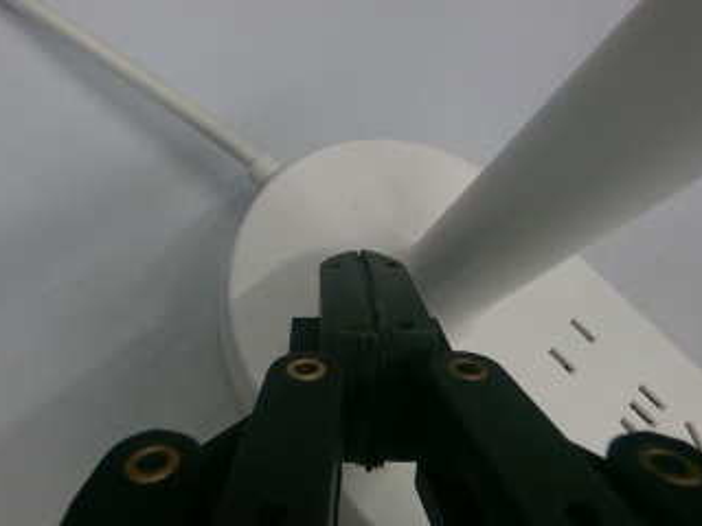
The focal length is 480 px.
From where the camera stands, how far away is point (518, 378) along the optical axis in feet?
0.399

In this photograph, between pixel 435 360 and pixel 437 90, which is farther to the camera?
pixel 437 90

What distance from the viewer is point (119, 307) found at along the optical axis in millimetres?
128

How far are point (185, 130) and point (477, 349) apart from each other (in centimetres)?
11.7

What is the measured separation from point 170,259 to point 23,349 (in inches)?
1.75

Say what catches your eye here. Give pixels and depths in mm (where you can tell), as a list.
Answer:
- white cord (145,84)
- stem (593,141): 65 mm

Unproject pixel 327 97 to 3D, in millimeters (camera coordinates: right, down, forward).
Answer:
(-9, -64, 185)

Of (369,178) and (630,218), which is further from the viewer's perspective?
(369,178)

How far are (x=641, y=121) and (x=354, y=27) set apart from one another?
0.567ft

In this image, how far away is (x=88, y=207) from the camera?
0.137 metres

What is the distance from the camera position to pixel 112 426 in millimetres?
115

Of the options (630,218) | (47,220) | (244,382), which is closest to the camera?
(630,218)

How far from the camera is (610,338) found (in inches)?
5.36

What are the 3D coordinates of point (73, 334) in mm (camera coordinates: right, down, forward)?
(-74, 19, 121)

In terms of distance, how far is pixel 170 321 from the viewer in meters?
0.130

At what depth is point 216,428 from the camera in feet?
0.402

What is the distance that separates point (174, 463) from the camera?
55mm

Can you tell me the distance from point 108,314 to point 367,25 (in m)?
0.163
